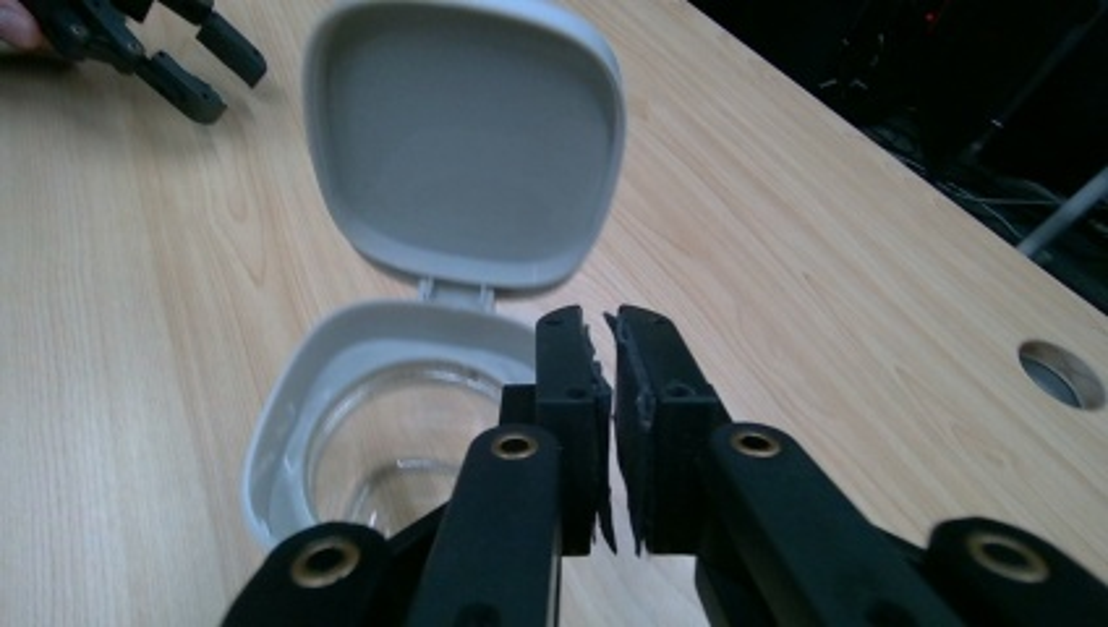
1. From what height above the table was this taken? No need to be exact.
It's 23 cm up.
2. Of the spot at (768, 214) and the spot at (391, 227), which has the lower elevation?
The spot at (768, 214) is lower.
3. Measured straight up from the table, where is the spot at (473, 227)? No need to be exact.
Its height is 12 cm.
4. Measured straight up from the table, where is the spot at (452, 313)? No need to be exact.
Its height is 10 cm.
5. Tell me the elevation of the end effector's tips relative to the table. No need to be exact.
The drop is 14 cm.
